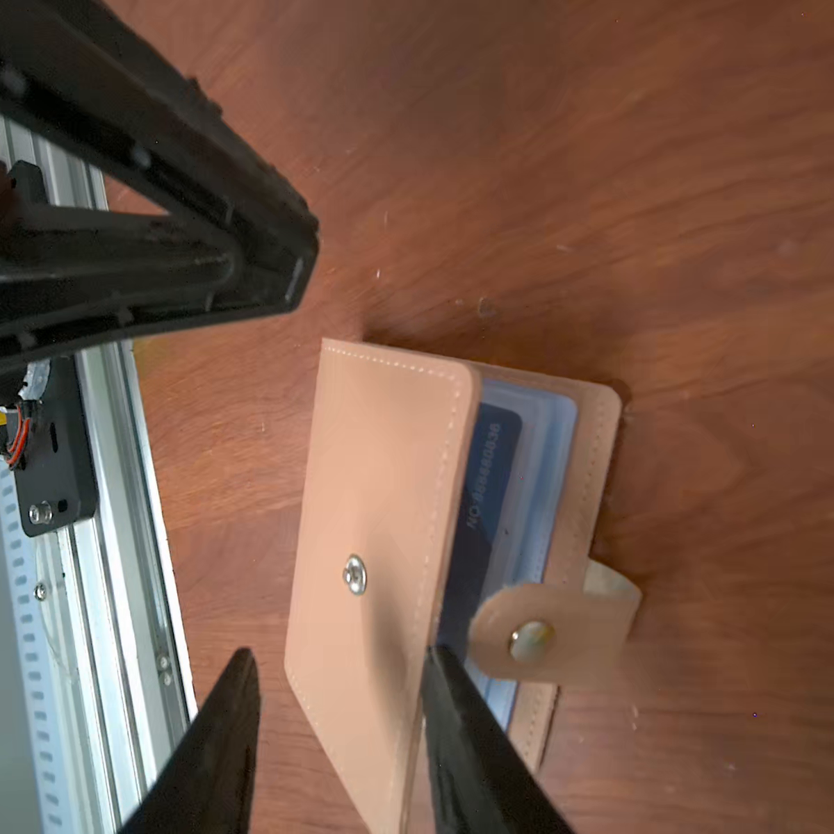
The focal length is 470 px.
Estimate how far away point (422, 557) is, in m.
0.096
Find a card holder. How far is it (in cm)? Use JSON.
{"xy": [397, 401], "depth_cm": 10.6}
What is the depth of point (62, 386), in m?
0.258
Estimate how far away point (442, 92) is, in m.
0.136
